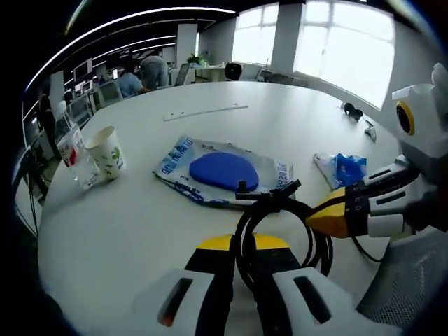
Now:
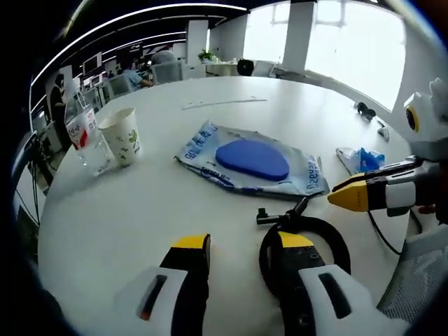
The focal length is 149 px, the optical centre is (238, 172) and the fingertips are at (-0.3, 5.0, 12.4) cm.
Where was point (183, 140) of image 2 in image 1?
[161, 155]
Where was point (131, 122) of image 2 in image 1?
[113, 141]
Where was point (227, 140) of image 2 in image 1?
[201, 153]
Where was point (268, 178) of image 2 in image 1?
[236, 190]
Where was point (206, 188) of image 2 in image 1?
[180, 202]
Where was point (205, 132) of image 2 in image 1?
[180, 146]
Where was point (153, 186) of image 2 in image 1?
[135, 199]
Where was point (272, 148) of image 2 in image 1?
[243, 159]
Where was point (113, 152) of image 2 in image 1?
[100, 167]
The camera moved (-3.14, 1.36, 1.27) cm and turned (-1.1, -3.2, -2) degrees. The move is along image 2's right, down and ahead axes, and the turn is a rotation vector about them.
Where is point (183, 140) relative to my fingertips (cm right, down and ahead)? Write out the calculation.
In image 1: (161, 155)
Lens distortion: too large to triangulate
Depth by eye ≈ 26.0 cm
Right of the camera ≈ -10.3 cm
Down from the camera ≈ -6.0 cm
From the fingertips = (right, down, depth) - fingertips = (-10.3, -6.0, 26.0) - (-0.3, 5.0, 12.4) = (-10.0, -11.0, 13.6) cm
Between the fingers? no
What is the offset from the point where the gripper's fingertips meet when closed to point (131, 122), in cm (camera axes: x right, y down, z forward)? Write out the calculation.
In image 1: (113, 141)
Lens distortion: too large to triangulate
Depth by eye ≈ 17.1 cm
Right of the camera ≈ -16.2 cm
Down from the camera ≈ -7.4 cm
From the fingertips = (right, down, depth) - fingertips = (-16.2, -7.4, 17.1) - (-0.3, 5.0, 12.4) = (-15.9, -12.4, 4.7) cm
Between the fingers? no
